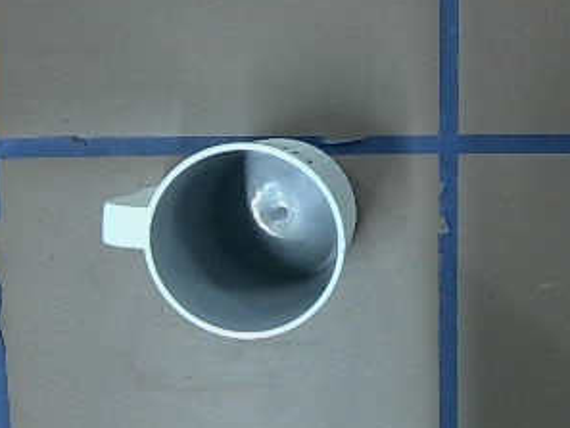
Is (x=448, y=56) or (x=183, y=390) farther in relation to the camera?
(x=183, y=390)

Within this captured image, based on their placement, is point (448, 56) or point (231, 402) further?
point (231, 402)

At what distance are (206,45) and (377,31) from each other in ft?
0.286

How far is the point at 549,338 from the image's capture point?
0.452 m

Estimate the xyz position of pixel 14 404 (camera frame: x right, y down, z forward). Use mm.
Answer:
(-143, 102, 504)

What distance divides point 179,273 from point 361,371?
0.411 ft

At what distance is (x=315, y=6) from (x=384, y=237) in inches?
4.82

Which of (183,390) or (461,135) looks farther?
(183,390)

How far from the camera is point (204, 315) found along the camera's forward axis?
38.3 cm

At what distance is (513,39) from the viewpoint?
1.427 feet

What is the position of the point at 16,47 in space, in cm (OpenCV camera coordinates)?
(-13.6, -8.5, 47.7)

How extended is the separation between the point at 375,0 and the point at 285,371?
19.9 cm

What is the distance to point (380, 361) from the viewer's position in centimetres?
46.9

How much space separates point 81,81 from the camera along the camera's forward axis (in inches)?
18.65

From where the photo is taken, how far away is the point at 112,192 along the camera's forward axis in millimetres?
480

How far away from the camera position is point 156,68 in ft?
1.531

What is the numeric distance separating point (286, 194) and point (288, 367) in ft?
0.302

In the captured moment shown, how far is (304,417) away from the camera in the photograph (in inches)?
18.89

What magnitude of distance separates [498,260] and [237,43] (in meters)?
0.174

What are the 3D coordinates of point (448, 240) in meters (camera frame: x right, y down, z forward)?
(0.084, 0.014, 0.454)

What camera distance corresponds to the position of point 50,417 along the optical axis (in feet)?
1.647
